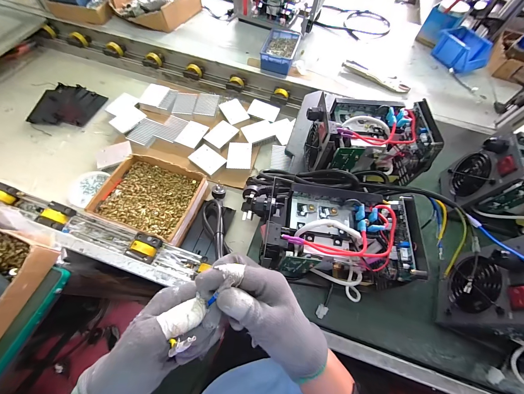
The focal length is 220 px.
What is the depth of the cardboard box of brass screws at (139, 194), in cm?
53.0
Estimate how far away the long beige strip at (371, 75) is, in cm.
69.6
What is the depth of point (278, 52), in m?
0.676
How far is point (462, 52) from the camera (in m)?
0.707
